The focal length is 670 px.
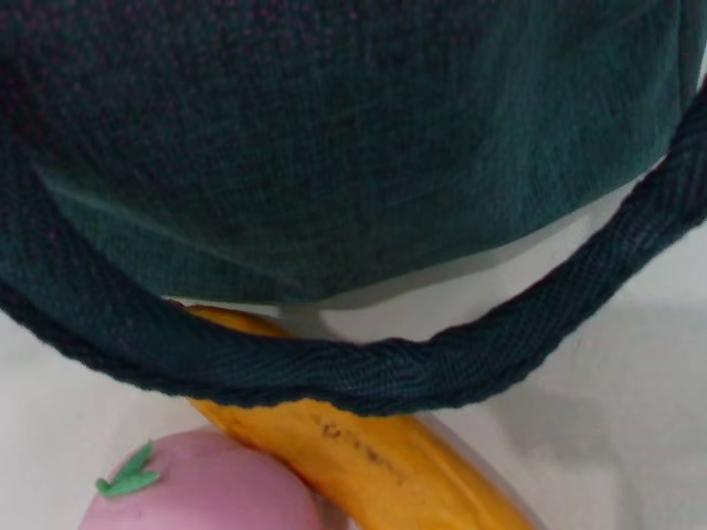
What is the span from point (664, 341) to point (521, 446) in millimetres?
56

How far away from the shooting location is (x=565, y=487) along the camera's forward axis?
0.204 meters

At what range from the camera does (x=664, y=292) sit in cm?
21.6

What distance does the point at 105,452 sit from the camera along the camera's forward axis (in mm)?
219

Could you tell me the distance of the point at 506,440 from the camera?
208 millimetres

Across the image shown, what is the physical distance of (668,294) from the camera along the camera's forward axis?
0.709 feet

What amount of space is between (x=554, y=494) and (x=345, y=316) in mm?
85

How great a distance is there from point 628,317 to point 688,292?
0.072ft

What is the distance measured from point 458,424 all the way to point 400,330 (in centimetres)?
3.6

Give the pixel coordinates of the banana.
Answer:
(376, 452)

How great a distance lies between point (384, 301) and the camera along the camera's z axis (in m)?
0.226

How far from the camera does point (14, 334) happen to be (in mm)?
232

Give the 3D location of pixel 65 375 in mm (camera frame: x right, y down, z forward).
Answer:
(-100, 37, 229)

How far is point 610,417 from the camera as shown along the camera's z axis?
0.676 ft

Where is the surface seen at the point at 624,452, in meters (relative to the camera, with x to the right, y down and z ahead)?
(0.080, 0.056, 0.205)
